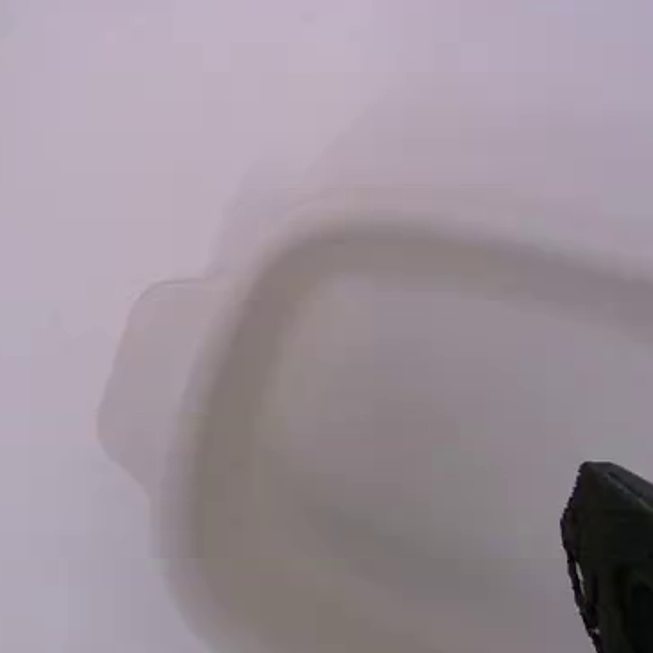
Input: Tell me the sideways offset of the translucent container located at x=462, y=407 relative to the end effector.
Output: 7.4 cm right
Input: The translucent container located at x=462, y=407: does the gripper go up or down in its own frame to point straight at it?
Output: down
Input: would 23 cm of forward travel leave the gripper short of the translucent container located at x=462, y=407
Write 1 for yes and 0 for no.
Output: 0
